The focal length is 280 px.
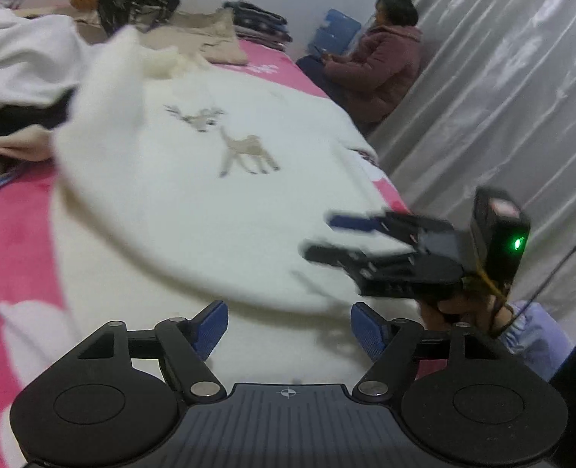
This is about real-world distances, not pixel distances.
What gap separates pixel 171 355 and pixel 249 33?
0.919 metres

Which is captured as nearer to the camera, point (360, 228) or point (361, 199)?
point (360, 228)

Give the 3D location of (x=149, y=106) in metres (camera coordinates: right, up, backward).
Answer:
(-0.196, 0.183, -0.341)

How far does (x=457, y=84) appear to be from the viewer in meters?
1.048

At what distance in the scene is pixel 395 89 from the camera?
1.165 meters

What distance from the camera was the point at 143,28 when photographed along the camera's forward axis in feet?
1.637

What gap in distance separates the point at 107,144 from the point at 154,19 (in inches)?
23.92

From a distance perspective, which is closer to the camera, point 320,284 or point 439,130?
point 320,284

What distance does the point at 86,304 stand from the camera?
16.9 centimetres

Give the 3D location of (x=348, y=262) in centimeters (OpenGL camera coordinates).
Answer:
(4.6, -2.2, -21.6)

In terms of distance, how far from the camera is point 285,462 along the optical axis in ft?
0.126

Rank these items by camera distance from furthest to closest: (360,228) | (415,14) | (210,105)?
(415,14) → (210,105) → (360,228)

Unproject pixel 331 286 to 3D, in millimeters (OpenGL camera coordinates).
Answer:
(47, -57, -302)

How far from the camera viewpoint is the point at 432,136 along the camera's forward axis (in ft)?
3.861

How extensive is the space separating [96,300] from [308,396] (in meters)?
0.191

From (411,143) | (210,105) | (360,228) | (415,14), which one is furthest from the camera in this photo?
(411,143)

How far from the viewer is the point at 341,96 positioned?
4.163 feet

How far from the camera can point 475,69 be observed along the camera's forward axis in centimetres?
95.1

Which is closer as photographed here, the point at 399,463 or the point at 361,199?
the point at 399,463

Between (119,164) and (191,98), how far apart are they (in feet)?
0.710

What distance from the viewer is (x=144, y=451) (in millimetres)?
36

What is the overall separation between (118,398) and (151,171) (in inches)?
10.57

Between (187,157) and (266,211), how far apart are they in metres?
0.116
